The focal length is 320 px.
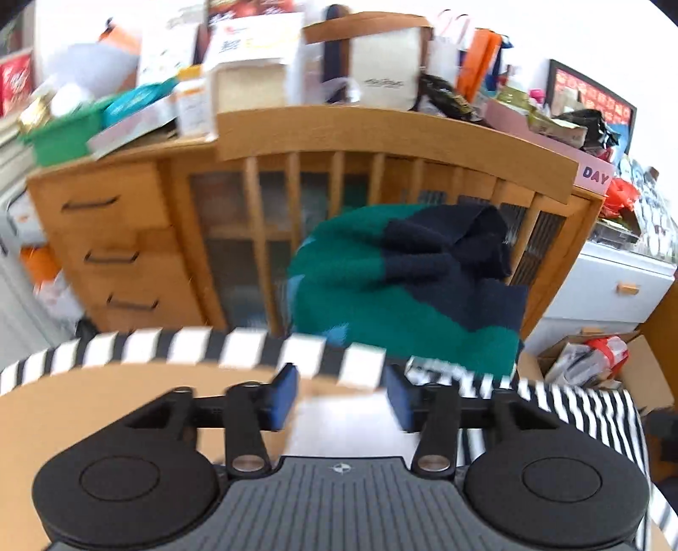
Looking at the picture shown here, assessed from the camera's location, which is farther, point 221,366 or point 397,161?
point 397,161

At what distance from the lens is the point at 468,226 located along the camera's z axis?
1.227 feet

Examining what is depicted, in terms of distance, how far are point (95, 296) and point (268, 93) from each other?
66.5 cm

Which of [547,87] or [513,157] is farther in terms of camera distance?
[547,87]

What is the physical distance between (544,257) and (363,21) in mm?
557

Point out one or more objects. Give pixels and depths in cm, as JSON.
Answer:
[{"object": "round wooden table", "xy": [106, 394], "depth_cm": 19.0}, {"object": "wooden chair", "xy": [382, 139], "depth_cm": 35.1}]

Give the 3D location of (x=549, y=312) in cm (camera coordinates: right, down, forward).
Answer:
(51.3, 5.0, 65.8)

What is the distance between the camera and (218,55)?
35.2 cm

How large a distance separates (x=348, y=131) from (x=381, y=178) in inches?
3.20

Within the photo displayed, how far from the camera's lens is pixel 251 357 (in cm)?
22.9

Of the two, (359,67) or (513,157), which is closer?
(513,157)

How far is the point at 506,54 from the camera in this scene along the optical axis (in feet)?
1.526

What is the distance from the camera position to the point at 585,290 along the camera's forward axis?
0.589 meters

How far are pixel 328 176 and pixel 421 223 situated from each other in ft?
0.473

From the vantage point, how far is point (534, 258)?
565 mm

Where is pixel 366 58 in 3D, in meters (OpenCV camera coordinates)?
(0.039, -0.373, 0.403)

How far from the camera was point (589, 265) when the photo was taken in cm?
53.9

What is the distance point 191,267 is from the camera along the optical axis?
60.5 cm
